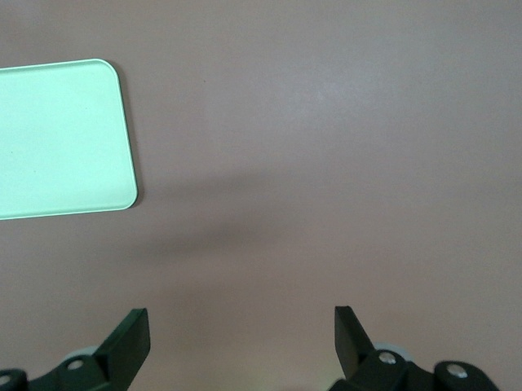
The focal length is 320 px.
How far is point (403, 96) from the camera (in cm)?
53.6
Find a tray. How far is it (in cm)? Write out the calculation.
Pixel: (66, 159)
Opposite edges: (57, 63), (69, 213)
Size in pixels = √((69 − 57)² + (213 − 63)²) = 150 px
Physical size ≈ 26.7 cm
Depth = focal length × physical size ÷ size in pixels = 320 × 26.7 ÷ 150 = 57.0 cm
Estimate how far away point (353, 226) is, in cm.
58.4
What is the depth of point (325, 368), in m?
0.65
